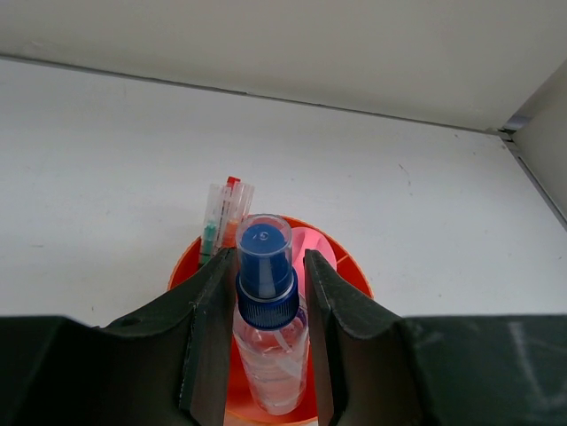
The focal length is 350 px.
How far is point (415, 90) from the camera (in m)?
0.576
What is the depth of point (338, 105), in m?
0.580
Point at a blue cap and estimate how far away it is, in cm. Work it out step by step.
Location: (267, 279)
Edge pixels: (239, 274), (292, 269)
Size in pixels = sqrt((292 - 239)**2 + (274 - 269)**2) = 53 px
Physical size ~ 1.7 cm
Depth = focal length * physical size / size in pixels = 350 * 1.7 / 53 = 11.2 cm
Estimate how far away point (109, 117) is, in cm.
42.2
